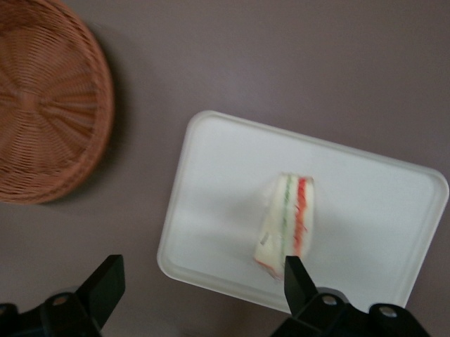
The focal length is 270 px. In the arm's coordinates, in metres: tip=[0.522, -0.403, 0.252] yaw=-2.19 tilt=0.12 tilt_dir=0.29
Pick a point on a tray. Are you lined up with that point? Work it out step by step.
Tray: at (225, 176)
Where the gripper would land: (233, 191)
Error right in the image ~ -0.011 m
Error up in the image ~ 0.023 m
Image right, in the arm's axes = (cos(yaw), sin(yaw)) = (cos(-2.19), sin(-2.19)) = (-0.580, -0.814)
Image up, in the arm's axes = (-sin(yaw), cos(yaw)) = (0.814, -0.580)
Move = error right * image right + error up * image up = -0.011 * (-0.580, -0.814) + 0.023 * (0.814, -0.580) = (0.025, -0.004) m
New position = tip + move = (0.522, -0.403) + (0.025, -0.004) = (0.547, -0.407) m
Distance to move = sqrt(0.025**2 + (-0.004)**2) = 0.025 m
Lined up (within 0.02 m)? 0.025 >= 0.02, so no
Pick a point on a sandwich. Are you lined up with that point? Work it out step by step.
Sandwich: at (289, 218)
Where the gripper would land: (233, 191)
Error right in the image ~ 0.083 m
Error up in the image ~ -0.041 m
Image right, in the arm's axes = (cos(yaw), sin(yaw)) = (cos(-2.19), sin(-2.19)) = (-0.580, -0.814)
Image up, in the arm's axes = (-sin(yaw), cos(yaw)) = (0.814, -0.580)
Move = error right * image right + error up * image up = 0.083 * (-0.580, -0.814) + (-0.041) * (0.814, -0.580) = (-0.082, -0.044) m
New position = tip + move = (0.522, -0.403) + (-0.082, -0.044) = (0.440, -0.447) m
Distance to move = sqrt((-0.082)**2 + (-0.044)**2) = 0.093 m
Lined up (within 0.02 m)? 0.093 >= 0.02, so no
